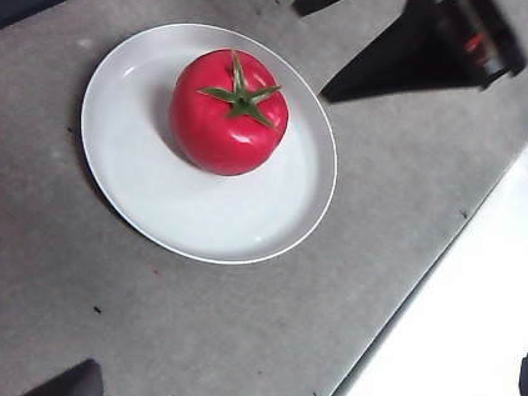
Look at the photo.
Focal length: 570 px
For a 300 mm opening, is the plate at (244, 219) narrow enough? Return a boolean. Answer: true
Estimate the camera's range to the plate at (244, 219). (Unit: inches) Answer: about 16 in
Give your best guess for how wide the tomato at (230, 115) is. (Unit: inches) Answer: about 3 in
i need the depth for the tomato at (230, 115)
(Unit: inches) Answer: about 15 in
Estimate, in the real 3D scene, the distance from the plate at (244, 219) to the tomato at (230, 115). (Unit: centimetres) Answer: about 8 cm
